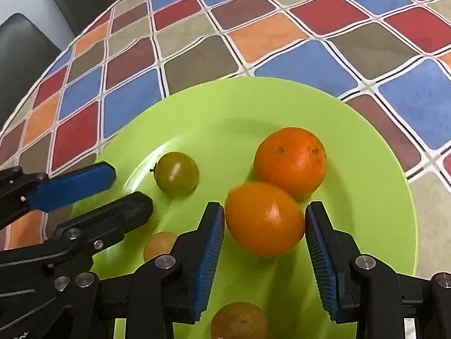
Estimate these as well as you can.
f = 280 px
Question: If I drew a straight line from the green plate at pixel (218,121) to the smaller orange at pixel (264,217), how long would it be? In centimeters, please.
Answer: I'd say 10.2 cm.

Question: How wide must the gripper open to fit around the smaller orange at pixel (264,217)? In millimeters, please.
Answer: Around 30 mm across.

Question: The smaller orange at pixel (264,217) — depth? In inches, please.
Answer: Maybe 4.3 in.

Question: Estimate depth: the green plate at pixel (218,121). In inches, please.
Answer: Its depth is about 7.7 in.

